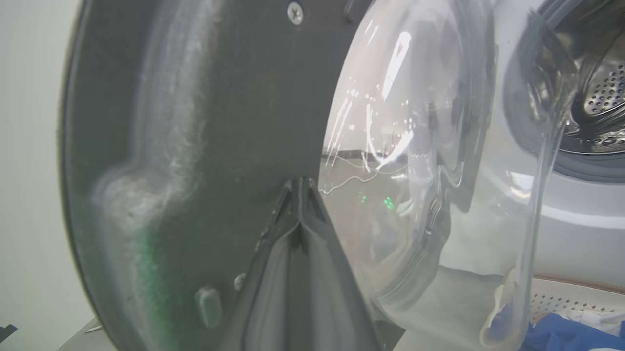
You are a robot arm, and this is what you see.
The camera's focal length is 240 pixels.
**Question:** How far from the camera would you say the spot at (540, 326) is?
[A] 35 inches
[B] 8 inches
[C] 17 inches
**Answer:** [C]

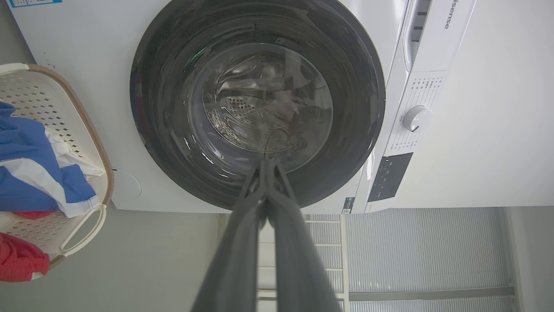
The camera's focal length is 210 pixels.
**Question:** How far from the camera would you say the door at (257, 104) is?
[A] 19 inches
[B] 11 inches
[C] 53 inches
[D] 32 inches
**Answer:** [A]

